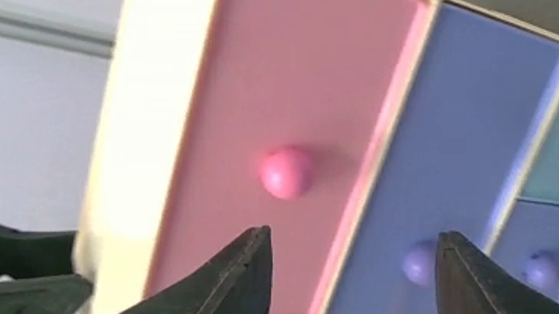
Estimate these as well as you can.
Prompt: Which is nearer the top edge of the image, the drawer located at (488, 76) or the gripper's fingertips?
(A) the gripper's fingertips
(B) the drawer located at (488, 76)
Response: B

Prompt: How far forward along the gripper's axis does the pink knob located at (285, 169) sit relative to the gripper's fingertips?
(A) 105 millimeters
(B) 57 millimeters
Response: B

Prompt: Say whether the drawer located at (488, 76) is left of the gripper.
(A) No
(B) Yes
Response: A

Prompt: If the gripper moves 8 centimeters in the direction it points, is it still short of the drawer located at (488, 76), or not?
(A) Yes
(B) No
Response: A

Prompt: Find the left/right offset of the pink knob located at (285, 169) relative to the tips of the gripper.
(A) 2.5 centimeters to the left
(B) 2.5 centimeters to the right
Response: A

